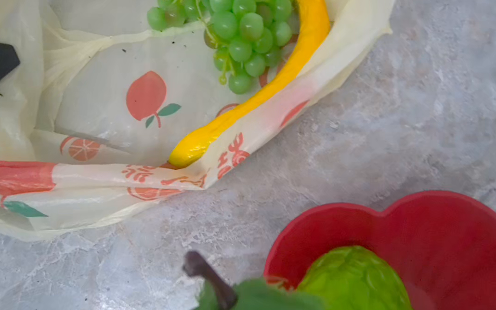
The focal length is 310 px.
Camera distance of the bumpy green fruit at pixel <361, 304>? Around 16.3 cm.
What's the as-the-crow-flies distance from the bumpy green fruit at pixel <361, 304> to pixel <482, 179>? Around 15.5 cm.
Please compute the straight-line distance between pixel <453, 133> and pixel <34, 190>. Around 31.8 cm.
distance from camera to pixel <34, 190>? Around 22.0 cm.
